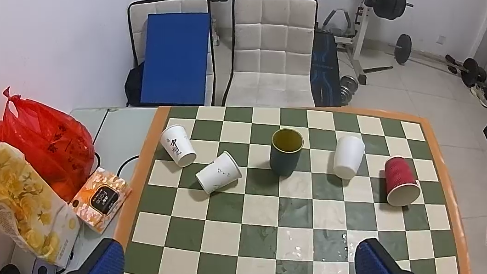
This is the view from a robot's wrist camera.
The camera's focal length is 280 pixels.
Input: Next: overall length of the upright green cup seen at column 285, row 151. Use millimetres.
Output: 119
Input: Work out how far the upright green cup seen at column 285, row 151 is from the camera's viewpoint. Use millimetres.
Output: 672
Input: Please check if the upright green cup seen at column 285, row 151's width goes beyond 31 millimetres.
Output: yes
